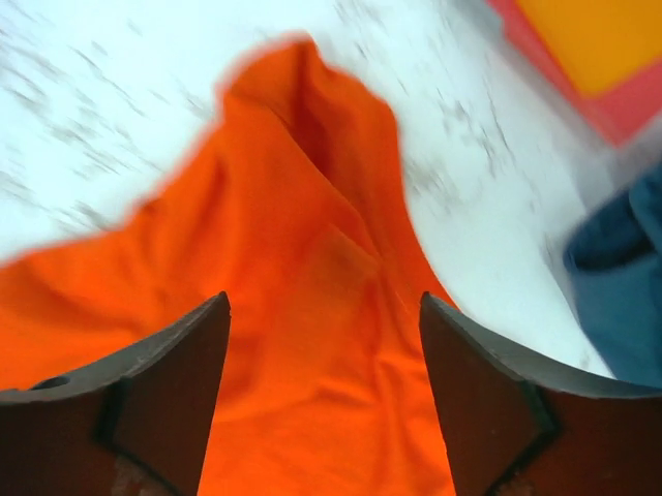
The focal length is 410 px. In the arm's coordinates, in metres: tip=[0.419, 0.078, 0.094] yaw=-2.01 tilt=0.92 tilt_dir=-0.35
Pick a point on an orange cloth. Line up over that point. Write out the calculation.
Orange cloth: at (283, 214)
Spot straight below the gripper: (340, 292)
Gap right in the image ~ -0.029 m
Gap up in the image ~ 0.043 m
Image right, in the arm's axes = (cos(yaw), sin(yaw)) = (cos(-2.01), sin(-2.01)) = (-0.425, -0.905)
Image up, in the arm's axes = (-sin(yaw), cos(yaw)) = (0.905, -0.425)
Move = gap right * image right + gap up * image up = -0.029 * (-0.425, -0.905) + 0.043 * (0.905, -0.425) = (0.051, 0.008) m
New position = tip + move = (0.419, 0.078) + (0.051, 0.008) = (0.470, 0.086) m
Distance to move = sqrt(0.051**2 + 0.008**2) = 0.052 m
Already lined up (within 0.02 m)? 0.052 >= 0.02, so no
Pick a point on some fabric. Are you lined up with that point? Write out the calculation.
Fabric: at (612, 257)
Spot straight below the gripper: (340, 292)
Gap right in the image ~ 0.145 m
Gap up in the image ~ 0.017 m
Image right, in the arm's axes = (cos(yaw), sin(yaw)) = (cos(-2.01), sin(-2.01)) = (-0.425, -0.905)
Image up, in the arm's axes = (-sin(yaw), cos(yaw)) = (0.905, -0.425)
Move = gap right * image right + gap up * image up = 0.145 * (-0.425, -0.905) + 0.017 * (0.905, -0.425) = (-0.046, -0.138) m
New position = tip + move = (0.419, 0.078) + (-0.046, -0.138) = (0.373, -0.060) m
Distance to move = sqrt((-0.046)**2 + (-0.138)**2) = 0.145 m
Lined up (within 0.02 m)? 0.145 >= 0.02, so no
